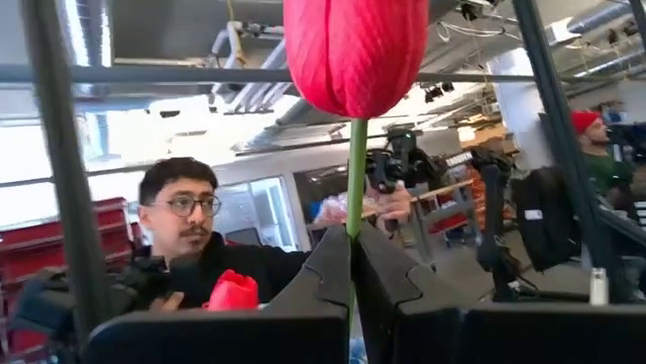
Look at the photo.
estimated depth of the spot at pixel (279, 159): 453.9 centimetres
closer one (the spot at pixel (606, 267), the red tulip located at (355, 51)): The red tulip located at (355, 51)
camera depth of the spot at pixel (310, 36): 6.8 centimetres
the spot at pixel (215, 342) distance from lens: 3.4 centimetres
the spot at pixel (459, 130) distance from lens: 458.3 centimetres
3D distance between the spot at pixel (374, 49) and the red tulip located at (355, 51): 0.4 centimetres
